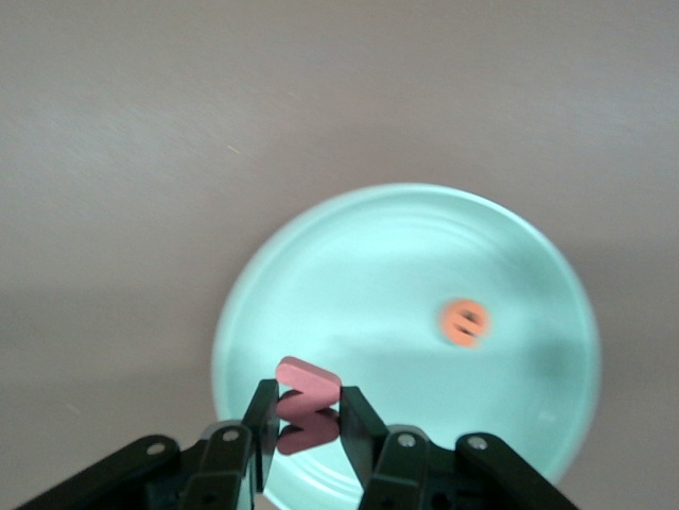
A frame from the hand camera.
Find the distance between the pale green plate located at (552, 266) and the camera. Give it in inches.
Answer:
about 8.3 inches
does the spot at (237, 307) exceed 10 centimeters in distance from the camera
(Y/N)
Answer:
Y
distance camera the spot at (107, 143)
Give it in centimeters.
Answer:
about 21.9 centimeters
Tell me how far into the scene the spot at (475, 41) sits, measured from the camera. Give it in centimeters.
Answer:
about 22.0 centimeters
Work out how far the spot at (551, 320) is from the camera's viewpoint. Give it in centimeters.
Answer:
about 22.3 centimeters
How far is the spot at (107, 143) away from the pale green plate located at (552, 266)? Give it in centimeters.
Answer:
about 24.4 centimeters
